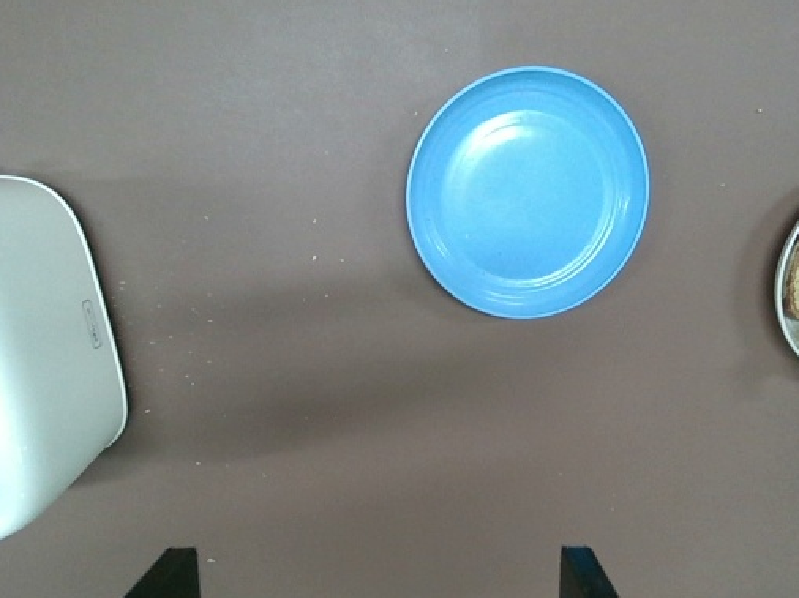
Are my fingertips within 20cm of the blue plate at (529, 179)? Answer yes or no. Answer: no
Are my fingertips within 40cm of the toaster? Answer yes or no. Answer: yes
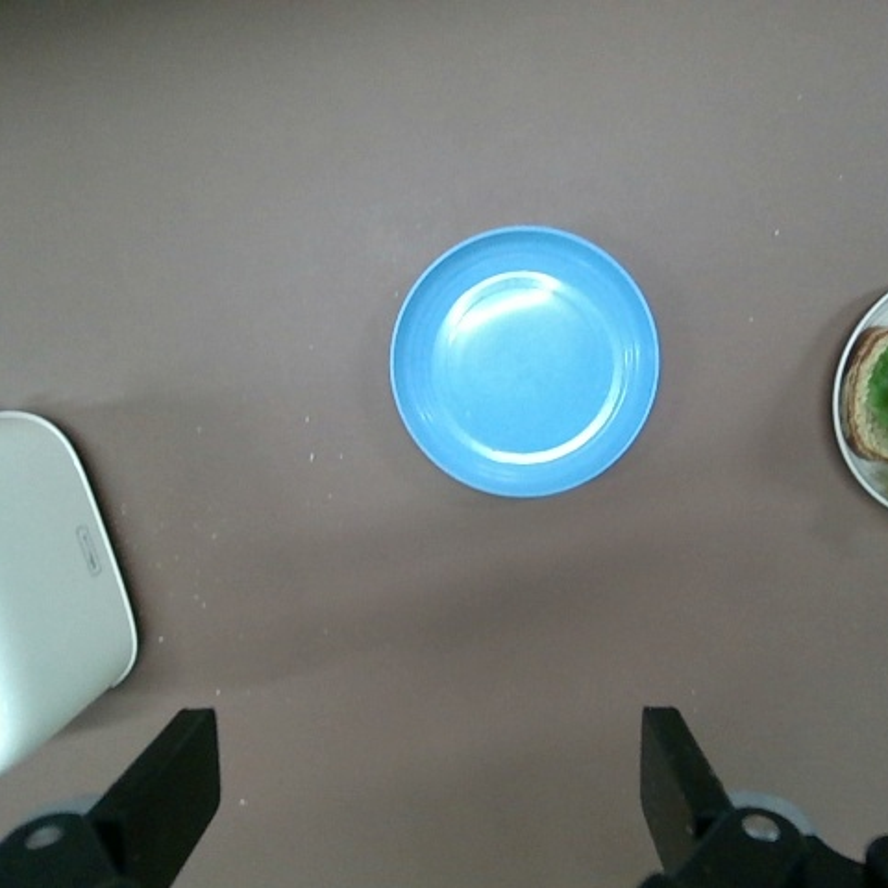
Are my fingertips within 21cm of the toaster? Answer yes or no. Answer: no
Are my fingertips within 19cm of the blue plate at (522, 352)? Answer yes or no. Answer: no
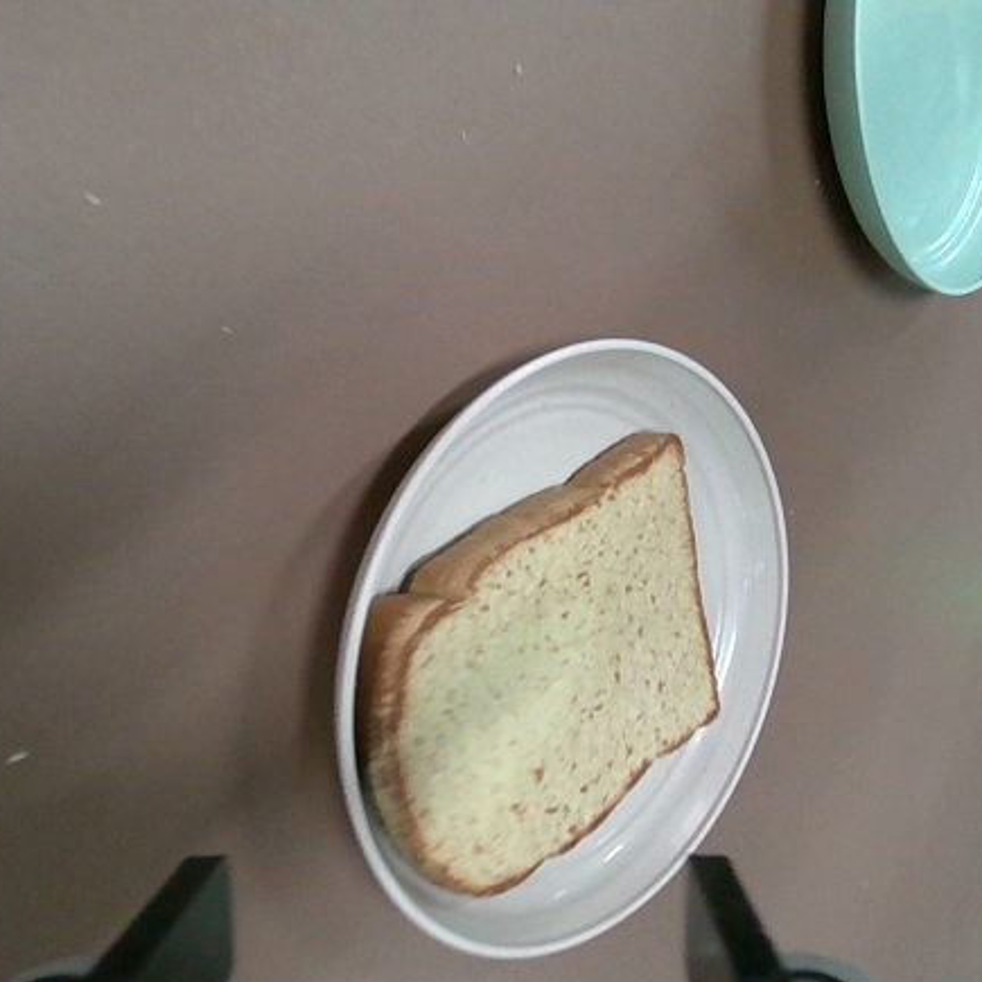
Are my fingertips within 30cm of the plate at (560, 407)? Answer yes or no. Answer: yes
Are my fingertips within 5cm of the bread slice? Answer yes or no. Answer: no
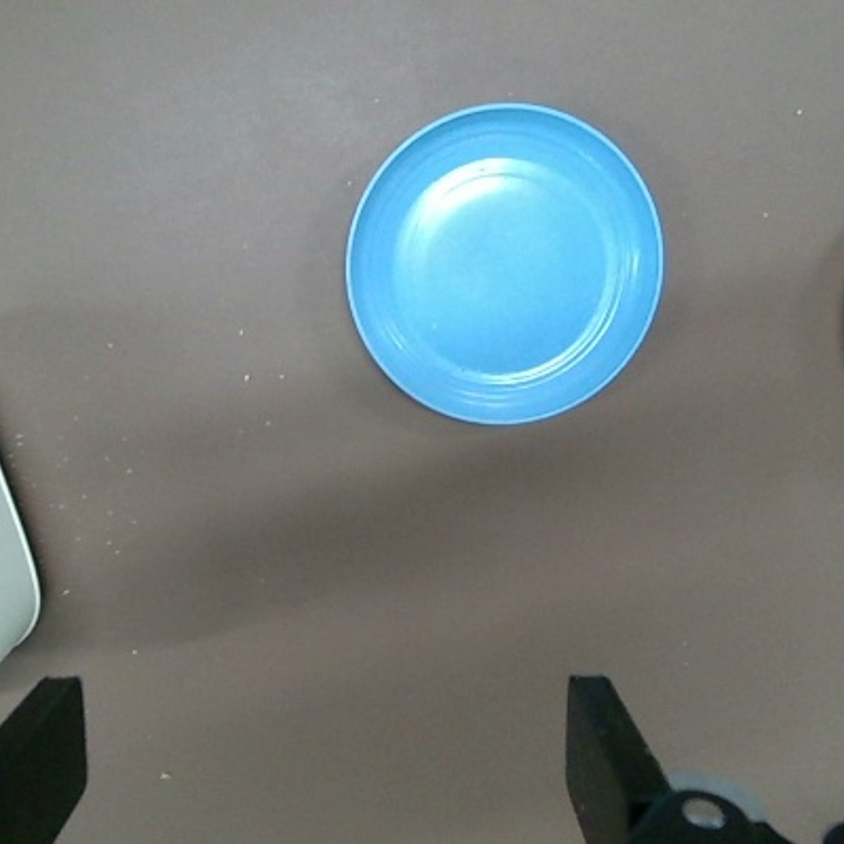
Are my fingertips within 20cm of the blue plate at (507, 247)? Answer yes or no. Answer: no
